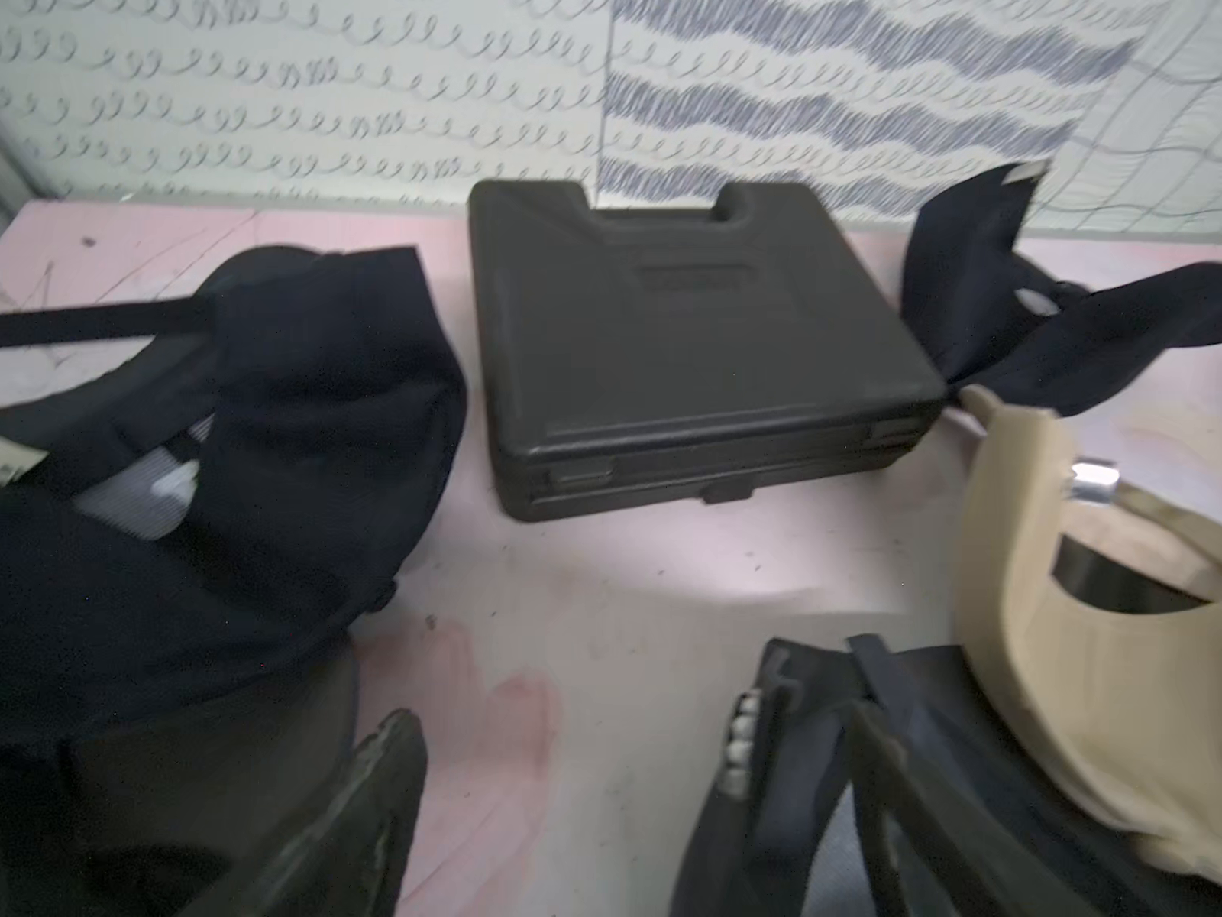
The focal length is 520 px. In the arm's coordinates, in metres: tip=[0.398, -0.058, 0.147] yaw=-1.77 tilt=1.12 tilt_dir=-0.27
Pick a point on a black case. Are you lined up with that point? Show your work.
Black case: pixel (703, 358)
Where the gripper would land, going straight down: (589, 803)
Gap right in the picture: about 0.041 m
Gap up in the picture: about 0.158 m
Picture right, in the arm's axes = (cos(yaw), sin(yaw)) = (cos(-1.77), sin(-1.77)) = (-0.198, -0.980)
Picture up, in the arm's axes = (-sin(yaw), cos(yaw)) = (0.980, -0.198)
Move = gap right * picture right + gap up * picture up = 0.041 * (-0.198, -0.980) + 0.158 * (0.980, -0.198) = (0.147, -0.071) m
Goal = tip + move = (0.398, -0.058) + (0.147, -0.071) = (0.545, -0.129) m
Distance to move = sqrt(0.147^2 + (-0.071)^2) = 0.163 m
Lined up (within 0.02 m)? 0.163 >= 0.02, so no
